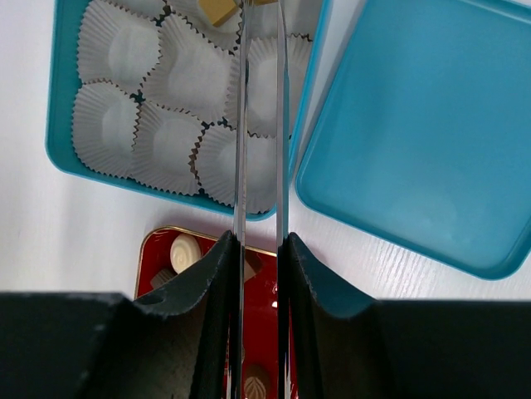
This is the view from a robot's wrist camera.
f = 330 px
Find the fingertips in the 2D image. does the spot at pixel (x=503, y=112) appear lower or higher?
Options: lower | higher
higher

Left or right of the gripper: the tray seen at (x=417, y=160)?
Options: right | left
right

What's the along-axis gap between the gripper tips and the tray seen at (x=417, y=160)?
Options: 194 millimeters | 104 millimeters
104 millimeters

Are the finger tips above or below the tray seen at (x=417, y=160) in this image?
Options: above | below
below

